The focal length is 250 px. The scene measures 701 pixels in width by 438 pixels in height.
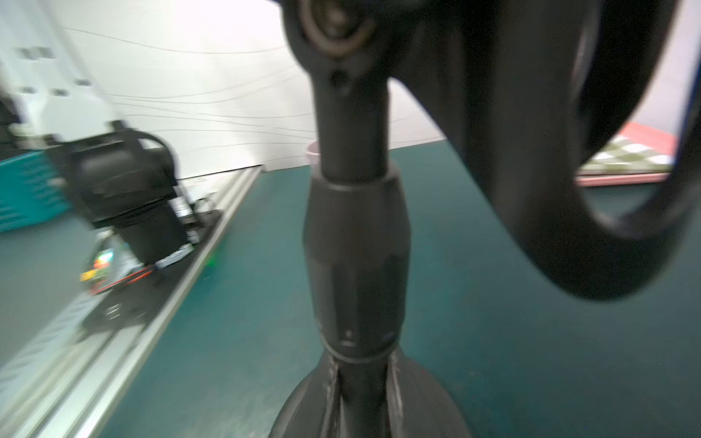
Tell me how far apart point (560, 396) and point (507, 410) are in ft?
0.113

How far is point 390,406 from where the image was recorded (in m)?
0.067

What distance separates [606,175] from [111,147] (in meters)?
0.563

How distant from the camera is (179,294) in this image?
0.267 metres

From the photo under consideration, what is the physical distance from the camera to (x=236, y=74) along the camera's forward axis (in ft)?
1.658

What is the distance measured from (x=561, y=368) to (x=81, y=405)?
1.143 feet

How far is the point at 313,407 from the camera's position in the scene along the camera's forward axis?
0.067m

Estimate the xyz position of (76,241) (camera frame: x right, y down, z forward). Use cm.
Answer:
(-45.5, 3.9, 39.9)

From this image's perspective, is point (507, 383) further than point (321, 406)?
Yes

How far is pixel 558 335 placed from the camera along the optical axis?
18.2 cm

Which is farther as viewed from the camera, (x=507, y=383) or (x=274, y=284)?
(x=274, y=284)

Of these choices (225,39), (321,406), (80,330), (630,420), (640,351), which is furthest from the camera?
(225,39)

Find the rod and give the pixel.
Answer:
[357, 246]

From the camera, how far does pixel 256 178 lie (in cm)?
54.7

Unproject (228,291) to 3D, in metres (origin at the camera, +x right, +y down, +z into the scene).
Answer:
(-0.139, 0.077, 0.267)

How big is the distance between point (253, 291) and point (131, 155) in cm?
17.0

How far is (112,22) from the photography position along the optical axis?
0.459 meters

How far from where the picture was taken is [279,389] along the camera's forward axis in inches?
6.98
